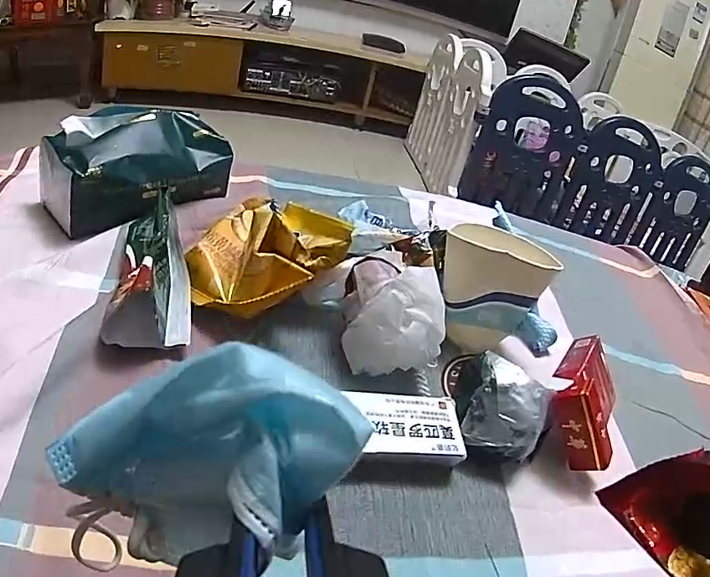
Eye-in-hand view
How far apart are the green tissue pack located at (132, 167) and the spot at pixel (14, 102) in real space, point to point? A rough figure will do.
About 238 cm
